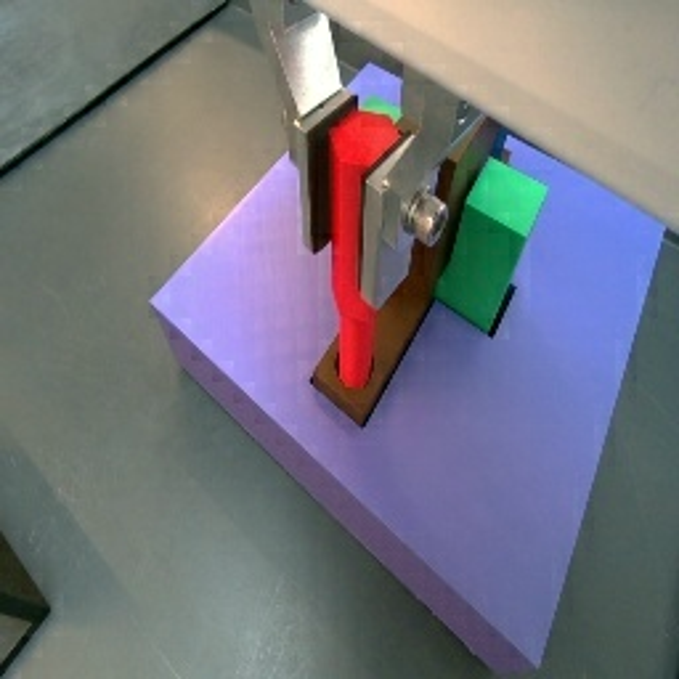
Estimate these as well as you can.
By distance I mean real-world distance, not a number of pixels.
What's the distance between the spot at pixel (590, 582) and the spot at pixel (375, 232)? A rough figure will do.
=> Approx. 20 cm
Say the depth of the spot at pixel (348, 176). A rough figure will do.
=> Approx. 13 cm
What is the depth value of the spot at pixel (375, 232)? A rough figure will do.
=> Approx. 13 cm
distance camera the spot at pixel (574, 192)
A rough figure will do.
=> Approx. 27 cm
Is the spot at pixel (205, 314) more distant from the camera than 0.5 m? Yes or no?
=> No
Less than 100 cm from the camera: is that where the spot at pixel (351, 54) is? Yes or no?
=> Yes
